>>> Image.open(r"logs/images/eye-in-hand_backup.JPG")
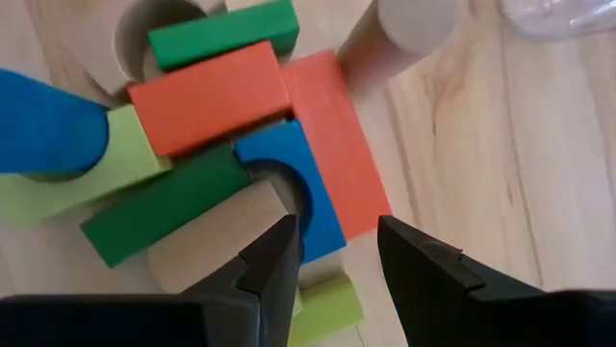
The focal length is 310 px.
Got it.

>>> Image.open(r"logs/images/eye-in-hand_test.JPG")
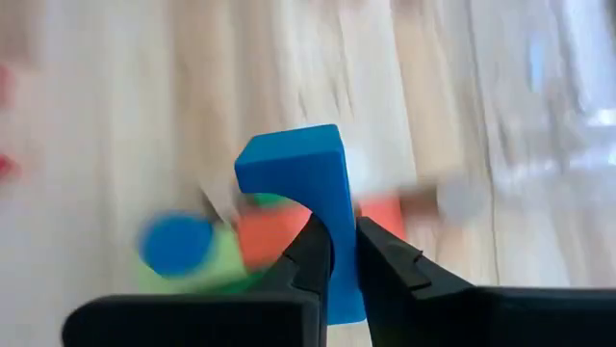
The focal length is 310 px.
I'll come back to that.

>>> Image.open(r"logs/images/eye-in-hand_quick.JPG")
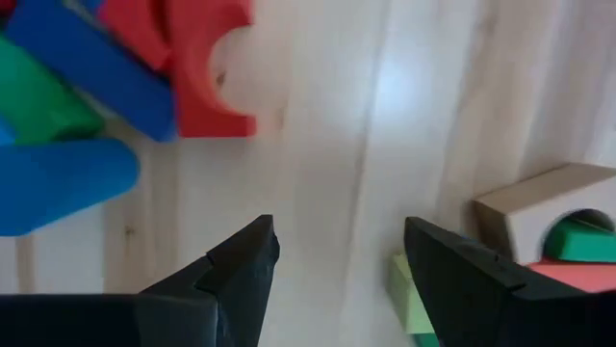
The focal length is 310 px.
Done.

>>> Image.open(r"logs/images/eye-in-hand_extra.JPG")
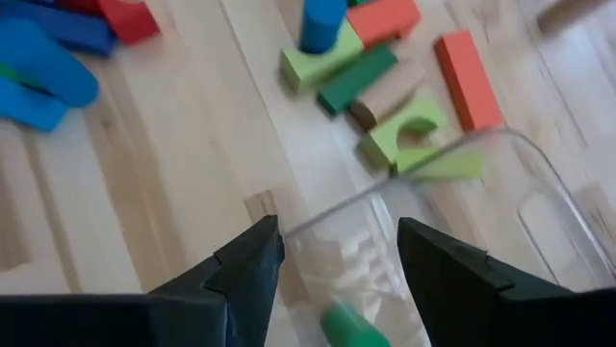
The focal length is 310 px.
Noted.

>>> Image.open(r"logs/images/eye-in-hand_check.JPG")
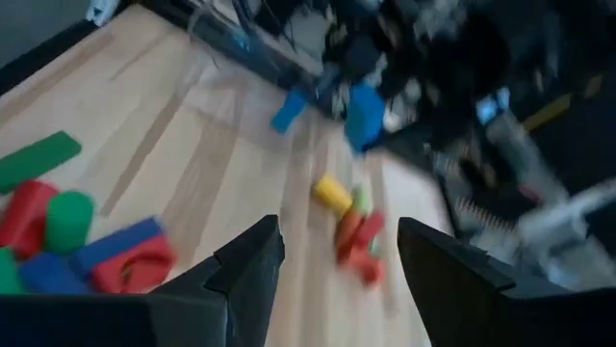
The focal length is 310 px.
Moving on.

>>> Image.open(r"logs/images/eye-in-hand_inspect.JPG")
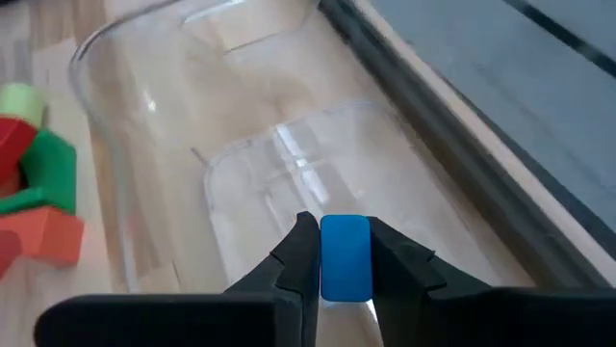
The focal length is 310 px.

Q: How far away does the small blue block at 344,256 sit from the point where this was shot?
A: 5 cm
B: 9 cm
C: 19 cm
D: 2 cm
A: B
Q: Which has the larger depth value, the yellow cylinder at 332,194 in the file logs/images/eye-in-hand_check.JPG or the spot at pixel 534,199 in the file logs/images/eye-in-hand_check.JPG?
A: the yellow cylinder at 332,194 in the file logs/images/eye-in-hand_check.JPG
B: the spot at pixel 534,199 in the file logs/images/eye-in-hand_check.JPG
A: B
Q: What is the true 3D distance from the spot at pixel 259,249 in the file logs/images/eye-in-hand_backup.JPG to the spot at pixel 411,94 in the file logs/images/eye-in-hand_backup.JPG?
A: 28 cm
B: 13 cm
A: B
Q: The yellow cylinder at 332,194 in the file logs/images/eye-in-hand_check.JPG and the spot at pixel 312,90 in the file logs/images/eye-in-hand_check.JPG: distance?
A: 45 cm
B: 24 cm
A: B
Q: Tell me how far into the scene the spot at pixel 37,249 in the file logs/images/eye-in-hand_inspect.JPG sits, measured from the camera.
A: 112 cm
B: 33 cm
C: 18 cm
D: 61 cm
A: C
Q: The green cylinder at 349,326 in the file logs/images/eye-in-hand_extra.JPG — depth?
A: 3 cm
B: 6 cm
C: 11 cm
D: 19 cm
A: D
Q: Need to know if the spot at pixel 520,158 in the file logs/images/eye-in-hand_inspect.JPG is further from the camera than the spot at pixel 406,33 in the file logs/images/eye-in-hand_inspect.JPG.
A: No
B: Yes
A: A
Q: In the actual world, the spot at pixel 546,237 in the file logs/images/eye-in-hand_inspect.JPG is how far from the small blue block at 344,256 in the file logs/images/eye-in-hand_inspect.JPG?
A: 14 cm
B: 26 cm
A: A
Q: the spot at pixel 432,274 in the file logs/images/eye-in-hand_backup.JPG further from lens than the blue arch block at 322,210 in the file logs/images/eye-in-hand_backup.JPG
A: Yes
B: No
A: B
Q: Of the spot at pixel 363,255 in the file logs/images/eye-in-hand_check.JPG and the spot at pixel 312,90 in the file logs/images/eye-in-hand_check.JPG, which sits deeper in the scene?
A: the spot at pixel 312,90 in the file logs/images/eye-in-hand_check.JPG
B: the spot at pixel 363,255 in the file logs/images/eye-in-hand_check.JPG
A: A
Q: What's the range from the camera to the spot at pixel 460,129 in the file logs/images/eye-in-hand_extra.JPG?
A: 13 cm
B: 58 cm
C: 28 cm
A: C
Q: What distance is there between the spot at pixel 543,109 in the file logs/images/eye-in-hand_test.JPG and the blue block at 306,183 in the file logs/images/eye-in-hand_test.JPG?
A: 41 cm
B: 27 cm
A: B
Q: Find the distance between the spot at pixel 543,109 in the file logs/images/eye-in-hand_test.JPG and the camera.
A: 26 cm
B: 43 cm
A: A
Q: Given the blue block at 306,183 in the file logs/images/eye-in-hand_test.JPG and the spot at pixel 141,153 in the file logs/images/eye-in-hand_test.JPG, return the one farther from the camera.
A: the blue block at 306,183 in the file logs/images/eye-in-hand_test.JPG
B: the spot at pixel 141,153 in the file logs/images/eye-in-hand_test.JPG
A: B
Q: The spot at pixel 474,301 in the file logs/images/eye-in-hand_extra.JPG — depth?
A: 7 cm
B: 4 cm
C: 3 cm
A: A
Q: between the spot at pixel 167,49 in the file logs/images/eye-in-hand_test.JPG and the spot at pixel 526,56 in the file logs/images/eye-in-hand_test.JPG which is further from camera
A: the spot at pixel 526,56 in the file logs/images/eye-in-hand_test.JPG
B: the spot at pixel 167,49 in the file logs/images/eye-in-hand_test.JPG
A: A
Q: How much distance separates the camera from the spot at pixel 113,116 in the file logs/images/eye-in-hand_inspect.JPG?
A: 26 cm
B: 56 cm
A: A
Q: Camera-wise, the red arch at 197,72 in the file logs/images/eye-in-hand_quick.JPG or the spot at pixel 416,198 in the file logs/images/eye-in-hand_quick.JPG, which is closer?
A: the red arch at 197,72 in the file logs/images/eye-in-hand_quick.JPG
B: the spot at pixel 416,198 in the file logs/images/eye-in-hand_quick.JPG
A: A
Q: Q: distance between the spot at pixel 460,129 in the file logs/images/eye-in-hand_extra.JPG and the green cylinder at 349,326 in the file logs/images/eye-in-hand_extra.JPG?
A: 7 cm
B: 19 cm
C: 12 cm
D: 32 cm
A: B
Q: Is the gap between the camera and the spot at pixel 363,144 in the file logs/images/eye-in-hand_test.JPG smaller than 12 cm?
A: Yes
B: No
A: B
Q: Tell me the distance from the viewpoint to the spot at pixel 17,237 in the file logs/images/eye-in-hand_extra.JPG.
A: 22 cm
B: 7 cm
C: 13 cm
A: A
